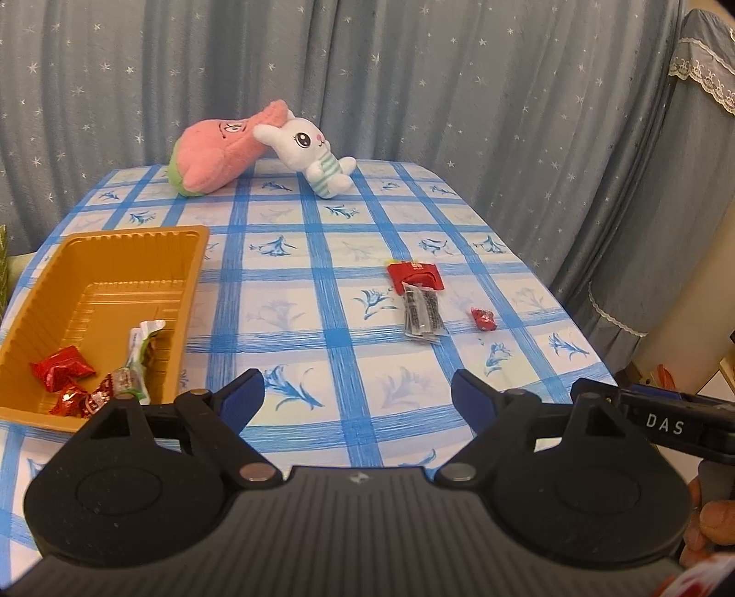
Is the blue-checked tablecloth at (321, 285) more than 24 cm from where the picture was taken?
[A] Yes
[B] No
A
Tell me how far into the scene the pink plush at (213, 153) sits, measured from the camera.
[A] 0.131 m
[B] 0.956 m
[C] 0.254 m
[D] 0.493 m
D
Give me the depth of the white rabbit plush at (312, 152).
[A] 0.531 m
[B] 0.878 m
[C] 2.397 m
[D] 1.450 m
A
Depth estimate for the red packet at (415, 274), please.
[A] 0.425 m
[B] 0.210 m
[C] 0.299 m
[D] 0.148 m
A
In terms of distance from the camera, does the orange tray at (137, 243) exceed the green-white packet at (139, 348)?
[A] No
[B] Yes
B
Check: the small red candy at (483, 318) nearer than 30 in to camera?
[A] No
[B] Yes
B
